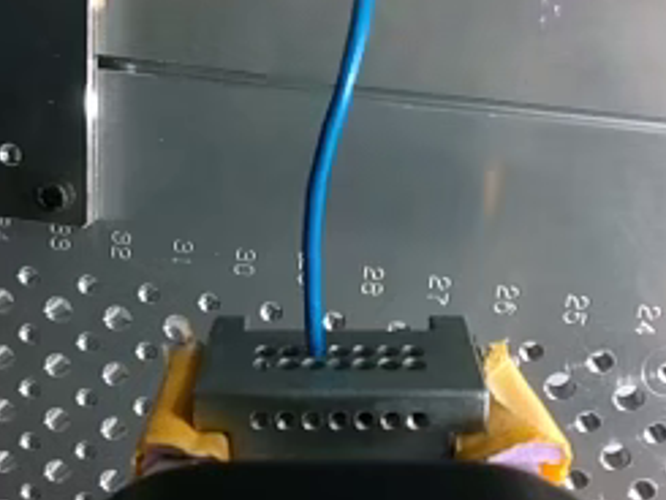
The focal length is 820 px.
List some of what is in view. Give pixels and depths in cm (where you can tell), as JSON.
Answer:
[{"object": "dark perforated block", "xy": [338, 425], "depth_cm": 11.3}, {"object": "blue cable", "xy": [324, 158]}]

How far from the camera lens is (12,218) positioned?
0.26m

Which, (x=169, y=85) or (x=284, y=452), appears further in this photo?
(x=169, y=85)

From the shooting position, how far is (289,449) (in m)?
0.12

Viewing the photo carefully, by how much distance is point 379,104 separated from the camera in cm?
23.2

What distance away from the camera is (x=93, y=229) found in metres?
0.26

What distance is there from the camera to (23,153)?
0.25 metres

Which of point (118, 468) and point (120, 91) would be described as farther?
point (118, 468)

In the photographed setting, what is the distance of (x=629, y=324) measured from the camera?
0.24m

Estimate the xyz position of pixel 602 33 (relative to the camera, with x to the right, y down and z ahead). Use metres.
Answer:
(0.071, -0.057, 0.219)

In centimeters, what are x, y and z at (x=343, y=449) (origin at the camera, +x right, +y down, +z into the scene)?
(0.2, 2.8, 11.4)

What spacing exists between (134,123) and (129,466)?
0.12 metres

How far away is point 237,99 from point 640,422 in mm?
154

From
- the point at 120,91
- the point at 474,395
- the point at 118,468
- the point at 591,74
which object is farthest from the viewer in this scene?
the point at 118,468

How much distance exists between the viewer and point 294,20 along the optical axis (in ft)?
0.75

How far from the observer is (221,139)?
0.794 ft

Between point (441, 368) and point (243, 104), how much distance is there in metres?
0.14

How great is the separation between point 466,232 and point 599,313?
0.05m
